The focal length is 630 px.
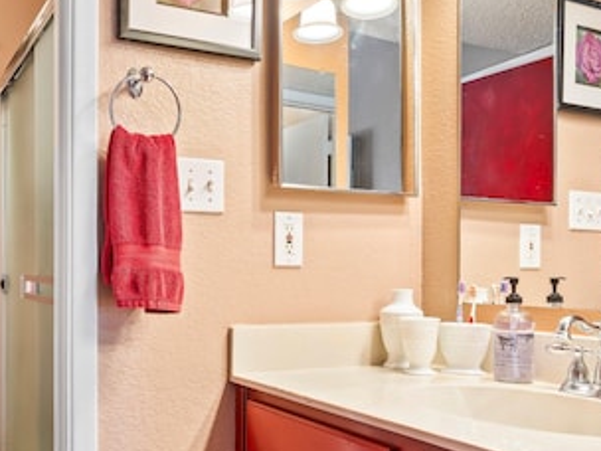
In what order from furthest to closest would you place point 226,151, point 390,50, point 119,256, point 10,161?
point 10,161 → point 390,50 → point 226,151 → point 119,256

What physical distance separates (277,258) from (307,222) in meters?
0.13

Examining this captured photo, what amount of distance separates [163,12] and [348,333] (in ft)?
3.02

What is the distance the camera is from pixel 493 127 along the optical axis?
5.73 ft

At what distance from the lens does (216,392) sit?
4.90ft

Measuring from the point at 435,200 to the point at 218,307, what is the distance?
0.71 metres

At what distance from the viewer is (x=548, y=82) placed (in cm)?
166

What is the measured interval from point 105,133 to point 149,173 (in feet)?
0.52

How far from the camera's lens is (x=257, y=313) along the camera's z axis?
1.57 m

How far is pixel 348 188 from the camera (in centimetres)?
172

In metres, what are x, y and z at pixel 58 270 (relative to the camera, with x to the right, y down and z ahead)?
(-0.54, 0.10, 1.34)

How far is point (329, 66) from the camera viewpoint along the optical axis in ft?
5.57

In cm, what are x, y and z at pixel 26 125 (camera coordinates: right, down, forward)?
(-103, -38, 225)

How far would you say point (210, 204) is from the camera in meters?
1.50

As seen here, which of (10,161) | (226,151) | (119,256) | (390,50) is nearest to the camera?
(119,256)

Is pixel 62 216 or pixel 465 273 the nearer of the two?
pixel 62 216

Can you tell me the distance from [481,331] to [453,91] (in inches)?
25.2

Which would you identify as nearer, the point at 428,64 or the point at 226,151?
the point at 226,151

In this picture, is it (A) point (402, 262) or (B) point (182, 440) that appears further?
(A) point (402, 262)

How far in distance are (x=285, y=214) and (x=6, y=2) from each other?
1981mm

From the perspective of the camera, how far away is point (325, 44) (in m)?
1.69

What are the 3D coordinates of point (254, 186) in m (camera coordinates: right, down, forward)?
(-0.12, -0.10, 1.57)

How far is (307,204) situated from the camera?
1666 mm
